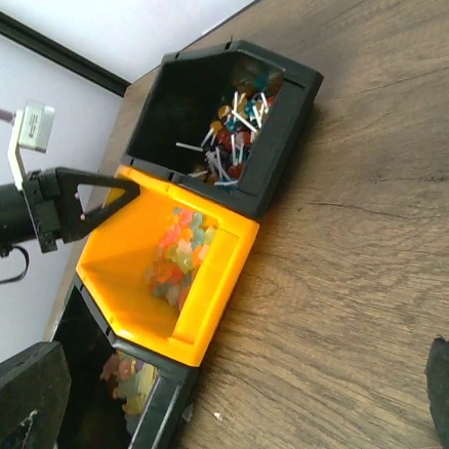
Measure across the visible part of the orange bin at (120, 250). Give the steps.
Real span ≈ 12.1 cm
Edges: (127, 340), (191, 193)
Span in pixels = √((191 - 127)² + (340 - 193)²) = 160 px
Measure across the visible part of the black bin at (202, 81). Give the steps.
Real span ≈ 12.4 cm
Edges: (191, 190), (253, 44)
Span in pixels = √((253 - 191)² + (190 - 44)²) = 159 px
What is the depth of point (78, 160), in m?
0.817
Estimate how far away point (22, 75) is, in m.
0.755
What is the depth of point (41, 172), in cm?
36.6
